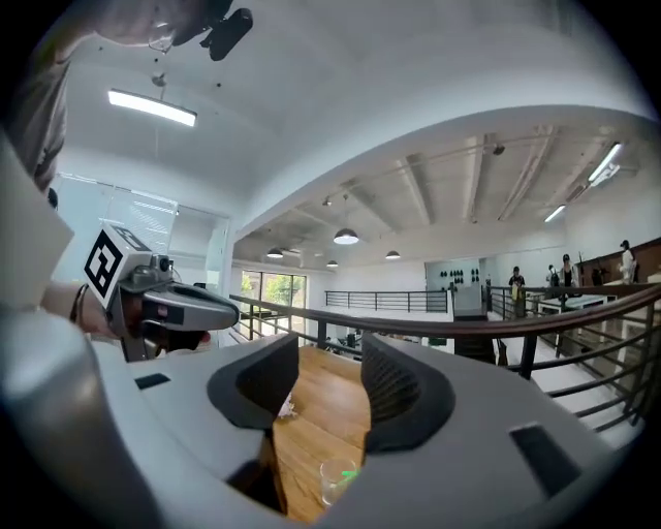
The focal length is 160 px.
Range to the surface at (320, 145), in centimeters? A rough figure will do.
The surface at (320, 145) sits about 126 cm away.
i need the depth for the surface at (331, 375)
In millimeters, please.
Maybe 563 mm.
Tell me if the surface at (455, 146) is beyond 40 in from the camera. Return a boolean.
true
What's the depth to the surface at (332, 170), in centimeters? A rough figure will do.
It's 112 cm away.
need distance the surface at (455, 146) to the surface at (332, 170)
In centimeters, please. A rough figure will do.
Looks like 244 cm.
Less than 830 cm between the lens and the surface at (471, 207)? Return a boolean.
true
